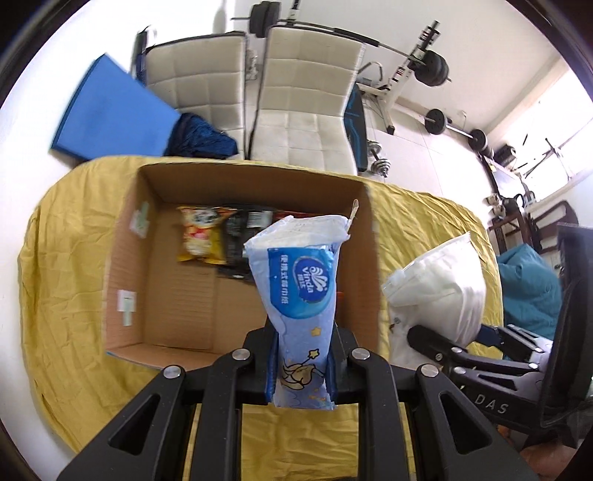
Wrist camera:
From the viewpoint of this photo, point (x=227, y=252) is thirty-two centimetres away.
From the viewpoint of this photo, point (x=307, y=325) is eight centimetres away.
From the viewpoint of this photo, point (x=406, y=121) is one hundred seventy-six centimetres away.
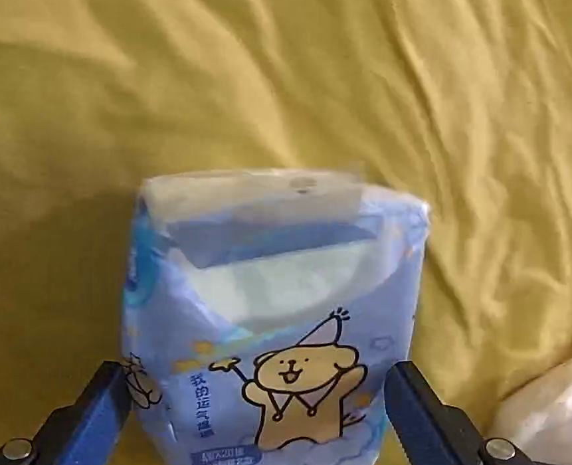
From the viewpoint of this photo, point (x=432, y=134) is thirteen centimetres away.
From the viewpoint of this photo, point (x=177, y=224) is eight centimetres away.
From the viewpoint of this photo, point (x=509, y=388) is sixteen centimetres away.
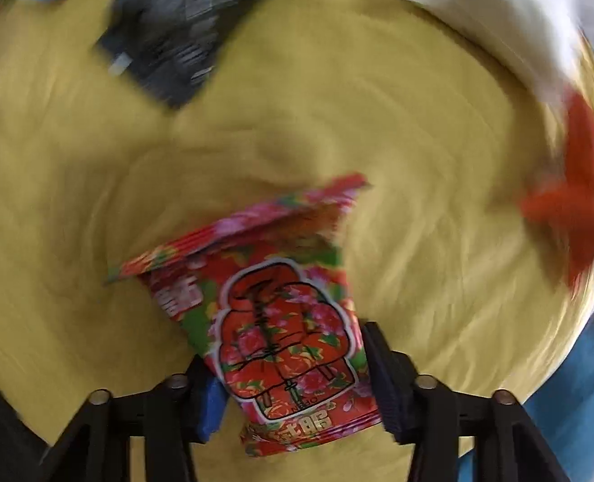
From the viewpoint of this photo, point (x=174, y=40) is seven centimetres away.
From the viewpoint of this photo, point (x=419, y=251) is nine centimetres away.
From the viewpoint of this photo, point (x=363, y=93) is eight centimetres away.
